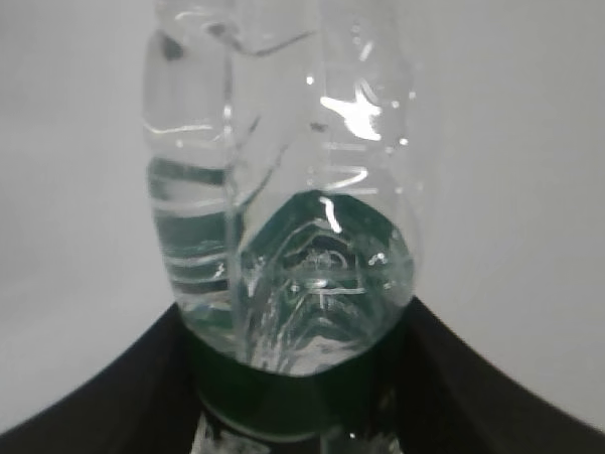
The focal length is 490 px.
For this image, determine the depth of the surface at (413, 388). Report lengths in centimeters. Digits only. 9.7
Looking at this photo, would you say the surface at (43, 79) is nearer to the camera than the surface at (130, 228)? Return a boolean. True
Check if the surface at (33, 274) is closer to camera than the surface at (429, 363). Return a boolean. False
